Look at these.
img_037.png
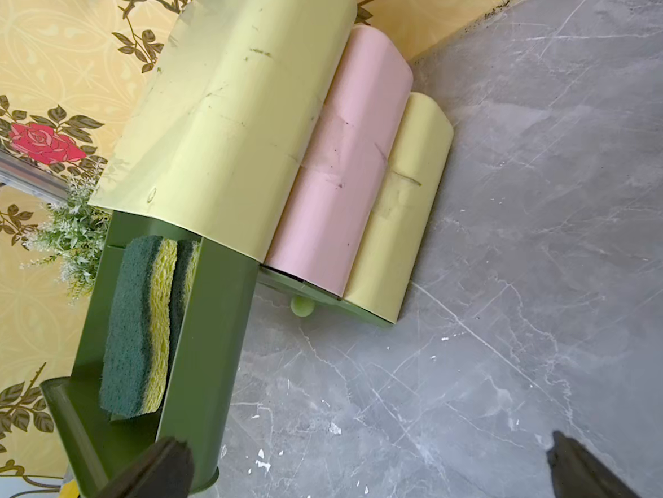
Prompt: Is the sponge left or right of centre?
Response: left

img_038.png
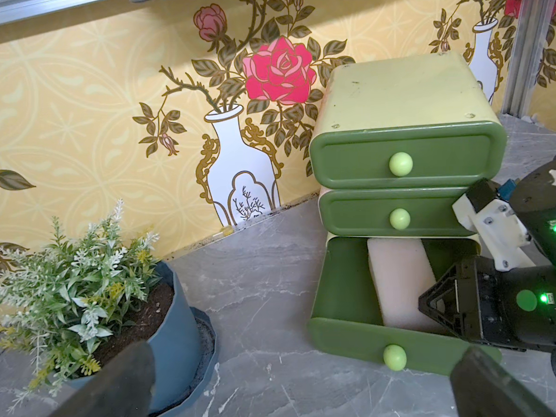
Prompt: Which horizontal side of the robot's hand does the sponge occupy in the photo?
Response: right

